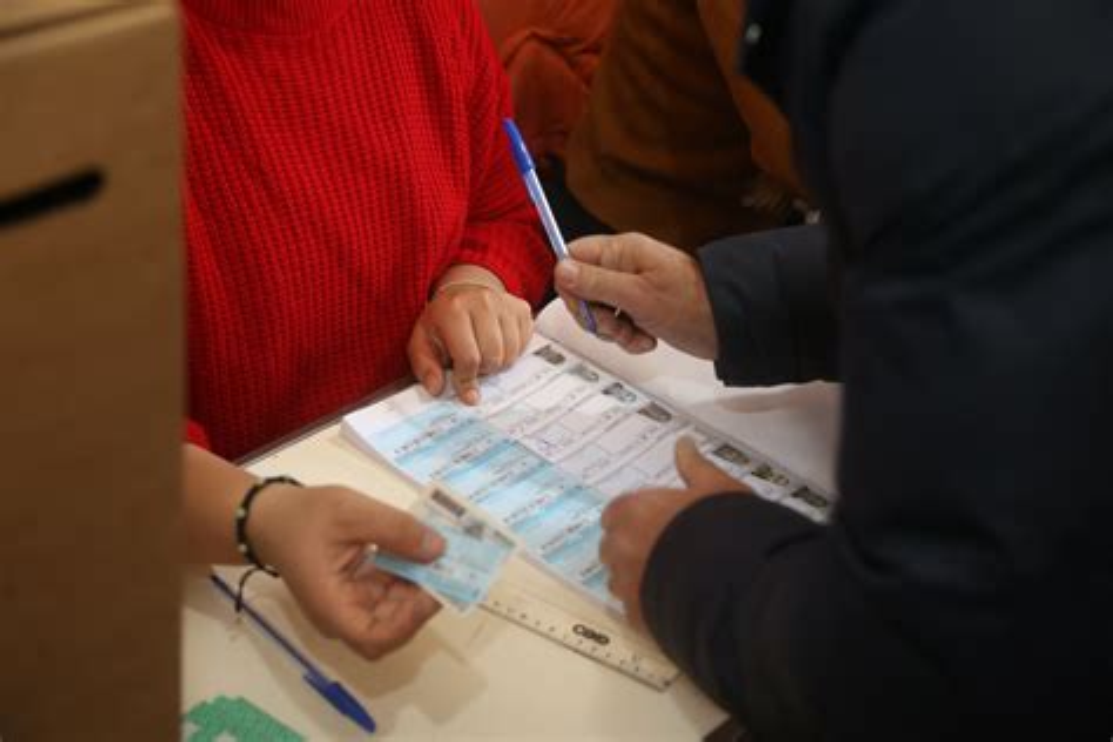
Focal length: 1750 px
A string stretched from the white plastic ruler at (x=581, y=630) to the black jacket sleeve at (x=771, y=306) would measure 330 mm.
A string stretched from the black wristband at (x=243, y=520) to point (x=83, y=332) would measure 343 mm.
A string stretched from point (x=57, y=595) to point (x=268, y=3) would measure 605 mm.
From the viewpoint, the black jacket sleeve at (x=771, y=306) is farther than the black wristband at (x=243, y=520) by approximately 217 mm.
